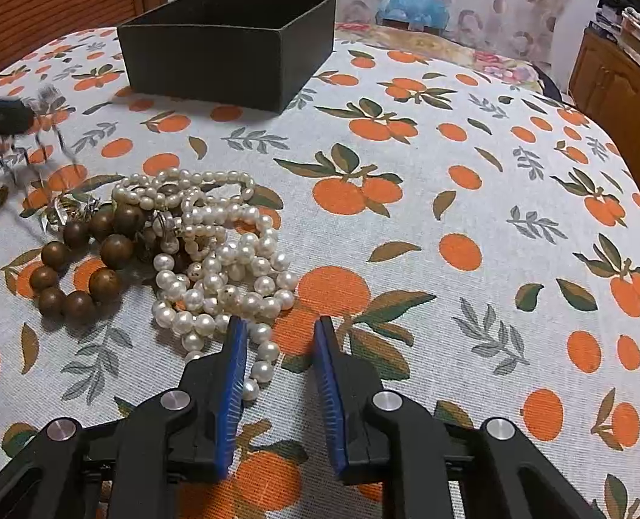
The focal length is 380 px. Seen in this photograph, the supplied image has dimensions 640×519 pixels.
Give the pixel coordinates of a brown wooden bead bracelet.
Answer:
(87, 266)

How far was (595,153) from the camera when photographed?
24.0 centimetres

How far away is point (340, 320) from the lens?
13.8 cm

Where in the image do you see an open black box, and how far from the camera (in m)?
(233, 48), 0.193 m

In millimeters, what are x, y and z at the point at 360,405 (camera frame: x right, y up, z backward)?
(10, -34, -83)

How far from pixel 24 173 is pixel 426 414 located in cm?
24.7

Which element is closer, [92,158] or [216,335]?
[216,335]

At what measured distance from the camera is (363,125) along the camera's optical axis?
221 mm

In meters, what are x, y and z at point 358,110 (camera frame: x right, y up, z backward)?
(0.027, 0.098, -0.234)

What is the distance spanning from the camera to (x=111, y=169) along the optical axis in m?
0.182

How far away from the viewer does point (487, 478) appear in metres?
0.062

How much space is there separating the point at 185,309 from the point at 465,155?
181 mm

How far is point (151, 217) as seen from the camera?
0.441 feet

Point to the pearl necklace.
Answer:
[220, 248]

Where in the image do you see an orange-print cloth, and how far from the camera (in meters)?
(494, 206), 0.185 meters

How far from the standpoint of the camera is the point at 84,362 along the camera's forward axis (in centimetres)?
11.5

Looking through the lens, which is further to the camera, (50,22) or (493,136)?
(50,22)

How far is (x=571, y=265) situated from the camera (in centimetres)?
16.2

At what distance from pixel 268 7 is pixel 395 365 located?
304 mm

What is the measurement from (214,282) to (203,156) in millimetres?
94

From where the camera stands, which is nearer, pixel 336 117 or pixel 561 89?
pixel 336 117
